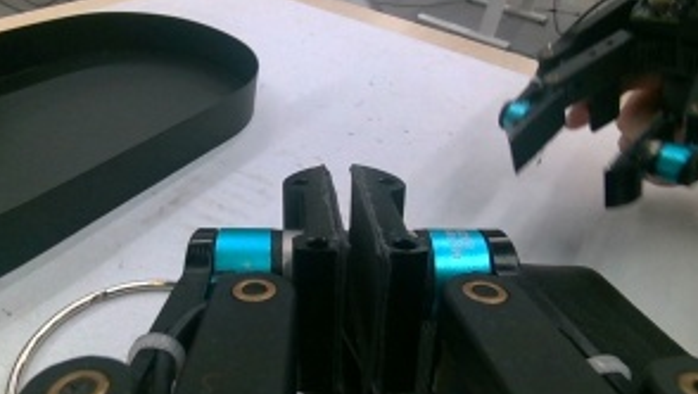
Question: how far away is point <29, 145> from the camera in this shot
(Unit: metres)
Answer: 0.268 m.

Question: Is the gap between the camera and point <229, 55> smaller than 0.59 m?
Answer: Yes.

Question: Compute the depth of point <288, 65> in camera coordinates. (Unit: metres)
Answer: 0.422 m.

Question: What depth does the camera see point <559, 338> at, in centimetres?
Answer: 6.5 cm.

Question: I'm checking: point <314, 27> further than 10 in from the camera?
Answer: Yes.

